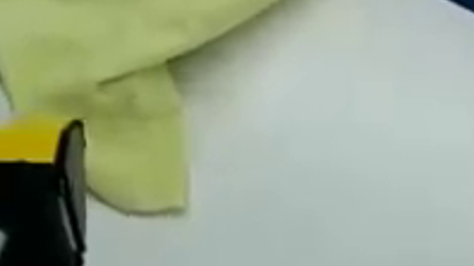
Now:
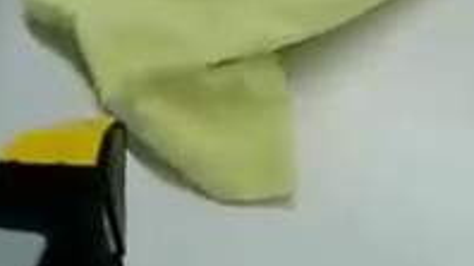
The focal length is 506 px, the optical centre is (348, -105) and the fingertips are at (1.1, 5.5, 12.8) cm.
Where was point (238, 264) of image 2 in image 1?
out of view
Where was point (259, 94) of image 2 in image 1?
[146, 108]
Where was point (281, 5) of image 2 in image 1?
[171, 16]
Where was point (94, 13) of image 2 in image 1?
[6, 27]
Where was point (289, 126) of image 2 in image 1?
[181, 136]
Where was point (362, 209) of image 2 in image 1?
[250, 219]
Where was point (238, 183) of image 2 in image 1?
[135, 194]
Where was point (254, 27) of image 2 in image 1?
[144, 41]
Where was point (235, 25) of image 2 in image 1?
[134, 34]
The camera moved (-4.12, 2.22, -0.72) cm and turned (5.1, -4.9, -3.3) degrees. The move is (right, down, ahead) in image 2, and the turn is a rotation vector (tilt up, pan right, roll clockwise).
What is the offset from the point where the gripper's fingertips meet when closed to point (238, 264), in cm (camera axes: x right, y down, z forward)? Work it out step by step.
Match in image 1: out of view, so can't triangulate
Depth: about 16.2 cm
Right of the camera: about -4.5 cm
Down from the camera: about 15.0 cm
Offset = (right, down, depth) - fingertips = (-4.5, 15.0, 16.2) - (1.1, 5.5, 12.8) = (-5.6, 9.5, 3.4) cm
Between the fingers? no
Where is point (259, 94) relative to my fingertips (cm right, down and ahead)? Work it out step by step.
Match in image 1: (146, 108)
Lens distortion: too large to triangulate
Depth: about 22.4 cm
Right of the camera: about -4.2 cm
Down from the camera: about 9.4 cm
Offset = (right, down, depth) - fingertips = (-4.2, 9.4, 22.4) - (1.1, 5.5, 12.8) = (-5.3, 3.9, 9.6) cm
Between the fingers? no
